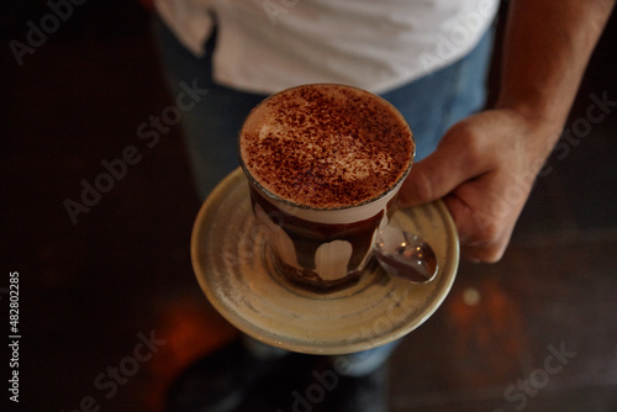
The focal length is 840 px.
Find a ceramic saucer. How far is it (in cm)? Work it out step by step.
Pixel: (300, 307)
Opposite edges: (194, 263), (441, 300)
Apparent span = sqrt((441 - 194)^2 + (300 - 263)^2) = 250 px
Physical span ≈ 13.5 cm
Depth = focal length * physical span / apparent span = 840 * 13.5 / 250 = 45.4 cm
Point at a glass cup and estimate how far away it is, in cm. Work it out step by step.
Pixel: (325, 178)
Opposite edges: (317, 289), (330, 84)
Apparent span = sqrt((330 - 317)^2 + (289 - 84)^2) = 205 px
Physical span ≈ 10.3 cm
Depth = focal length * physical span / apparent span = 840 * 10.3 / 205 = 42.2 cm
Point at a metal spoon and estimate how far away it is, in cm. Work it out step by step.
Pixel: (406, 255)
Opposite edges: (379, 238), (434, 275)
Apparent span = sqrt((434 - 379)^2 + (275 - 238)^2) = 66 px
Physical span ≈ 3.6 cm
Depth = focal length * physical span / apparent span = 840 * 3.6 / 66 = 45.8 cm
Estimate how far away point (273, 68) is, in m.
0.513
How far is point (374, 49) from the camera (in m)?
0.501
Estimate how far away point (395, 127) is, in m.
0.423
